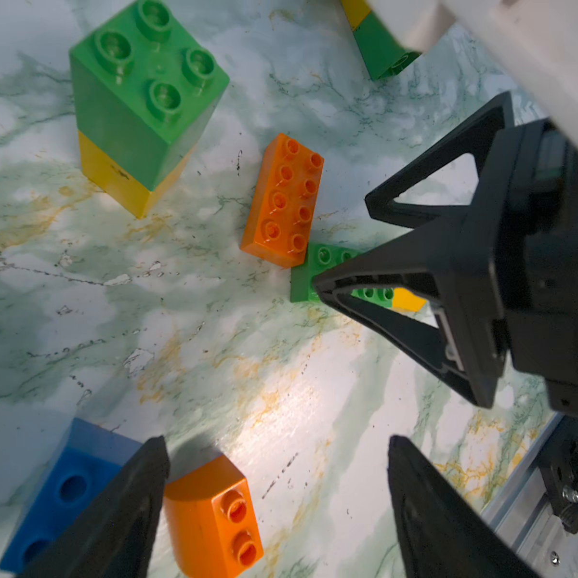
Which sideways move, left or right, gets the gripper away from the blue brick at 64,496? right
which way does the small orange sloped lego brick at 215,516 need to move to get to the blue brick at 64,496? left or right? left
